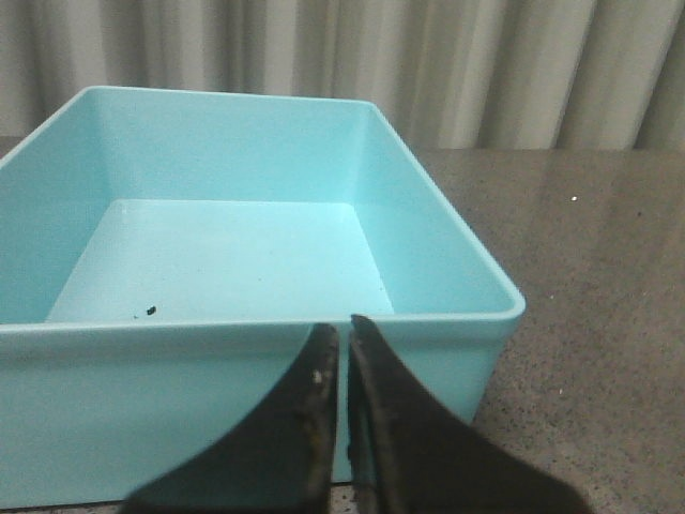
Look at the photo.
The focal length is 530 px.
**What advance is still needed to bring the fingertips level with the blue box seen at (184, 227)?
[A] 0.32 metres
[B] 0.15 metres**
A

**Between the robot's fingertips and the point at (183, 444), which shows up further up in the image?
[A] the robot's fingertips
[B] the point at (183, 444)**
A

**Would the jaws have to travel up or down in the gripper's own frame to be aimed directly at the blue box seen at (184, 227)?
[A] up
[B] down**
B

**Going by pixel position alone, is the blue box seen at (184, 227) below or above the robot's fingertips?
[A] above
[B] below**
A

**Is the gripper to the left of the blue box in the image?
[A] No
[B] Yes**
A

